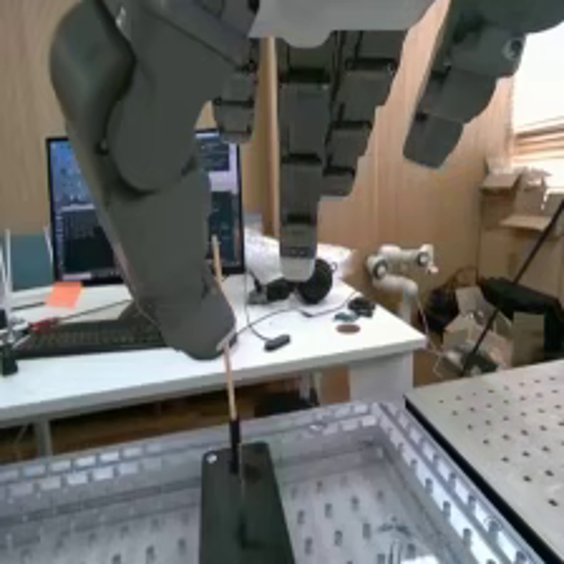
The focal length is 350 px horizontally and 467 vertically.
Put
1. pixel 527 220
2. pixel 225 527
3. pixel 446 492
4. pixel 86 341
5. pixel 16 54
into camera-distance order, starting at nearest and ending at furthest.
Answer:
pixel 225 527, pixel 446 492, pixel 86 341, pixel 16 54, pixel 527 220

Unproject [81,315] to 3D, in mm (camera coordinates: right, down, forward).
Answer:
(-599, 78, 1007)

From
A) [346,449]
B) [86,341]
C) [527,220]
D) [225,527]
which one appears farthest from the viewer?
[527,220]

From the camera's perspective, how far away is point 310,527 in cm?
28.1

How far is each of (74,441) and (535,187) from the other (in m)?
3.319

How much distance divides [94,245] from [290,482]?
871mm

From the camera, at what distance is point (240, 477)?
32.2 cm

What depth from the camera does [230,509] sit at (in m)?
0.291

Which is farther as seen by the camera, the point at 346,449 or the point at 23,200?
the point at 23,200

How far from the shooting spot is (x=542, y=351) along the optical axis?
1.903 m

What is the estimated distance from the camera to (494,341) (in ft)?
6.875

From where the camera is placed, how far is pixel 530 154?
2783 mm

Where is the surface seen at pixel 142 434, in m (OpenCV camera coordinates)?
(-0.766, 0.618, 1.832)

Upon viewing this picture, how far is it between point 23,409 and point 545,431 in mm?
788

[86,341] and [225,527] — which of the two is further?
[86,341]

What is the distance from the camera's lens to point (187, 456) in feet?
1.192

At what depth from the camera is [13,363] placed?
717 millimetres

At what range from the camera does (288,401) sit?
1.158 m

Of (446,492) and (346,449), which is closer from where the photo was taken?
(446,492)

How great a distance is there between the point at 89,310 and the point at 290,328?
0.634m

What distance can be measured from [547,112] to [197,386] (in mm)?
3151

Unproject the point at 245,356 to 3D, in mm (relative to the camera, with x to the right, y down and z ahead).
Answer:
(-87, 122, 744)

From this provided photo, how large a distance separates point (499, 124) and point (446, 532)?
10.996 ft
